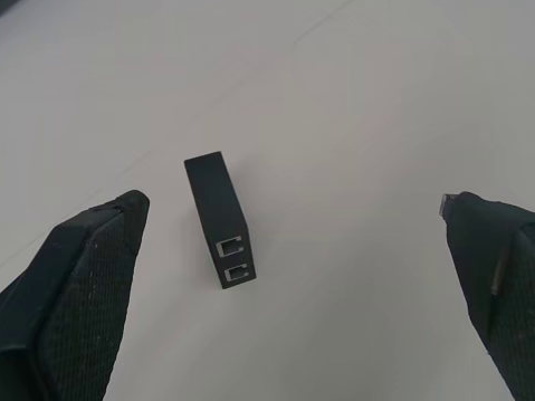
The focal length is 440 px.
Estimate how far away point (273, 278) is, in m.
0.198
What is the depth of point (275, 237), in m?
0.213
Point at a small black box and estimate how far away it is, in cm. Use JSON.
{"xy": [221, 218], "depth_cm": 17.9}
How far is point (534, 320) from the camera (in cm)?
6.6
